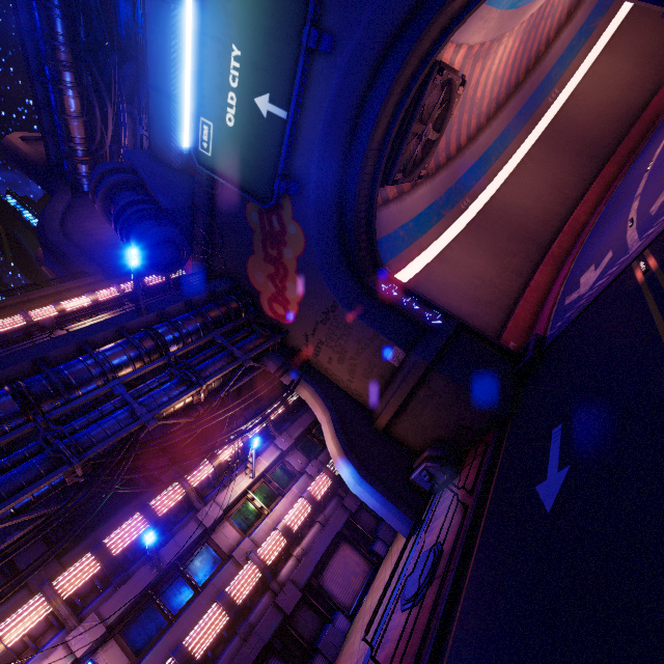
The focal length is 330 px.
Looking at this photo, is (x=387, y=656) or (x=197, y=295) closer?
(x=387, y=656)

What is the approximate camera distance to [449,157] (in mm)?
26250

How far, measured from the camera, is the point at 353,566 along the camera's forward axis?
15.5 m

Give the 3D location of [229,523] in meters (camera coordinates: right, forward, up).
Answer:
(-4.69, 15.23, -8.78)

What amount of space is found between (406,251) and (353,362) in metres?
9.64

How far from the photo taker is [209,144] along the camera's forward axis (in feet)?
51.7

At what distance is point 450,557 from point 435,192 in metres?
23.7

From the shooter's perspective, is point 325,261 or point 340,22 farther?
point 325,261

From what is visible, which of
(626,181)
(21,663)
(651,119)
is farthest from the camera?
(651,119)

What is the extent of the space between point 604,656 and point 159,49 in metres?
26.7

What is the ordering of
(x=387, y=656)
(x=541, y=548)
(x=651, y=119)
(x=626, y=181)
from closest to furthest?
(x=541, y=548) < (x=387, y=656) < (x=626, y=181) < (x=651, y=119)

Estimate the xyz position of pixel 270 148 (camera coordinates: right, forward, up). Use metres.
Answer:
(-2.59, 13.95, 7.70)

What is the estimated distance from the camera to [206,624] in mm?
11781

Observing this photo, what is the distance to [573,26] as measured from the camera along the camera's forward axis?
1201 inches

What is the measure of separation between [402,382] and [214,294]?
36.4ft

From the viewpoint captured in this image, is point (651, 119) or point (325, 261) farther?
point (651, 119)

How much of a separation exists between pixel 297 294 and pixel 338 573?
13.3 m

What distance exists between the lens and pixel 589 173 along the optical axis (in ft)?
97.9

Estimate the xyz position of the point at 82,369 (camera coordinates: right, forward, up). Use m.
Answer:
(-9.78, 13.01, -1.48)

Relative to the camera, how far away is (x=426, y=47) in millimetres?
13586

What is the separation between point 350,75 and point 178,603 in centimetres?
2116

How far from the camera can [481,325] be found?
19.8 metres

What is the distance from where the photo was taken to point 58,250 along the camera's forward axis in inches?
1089
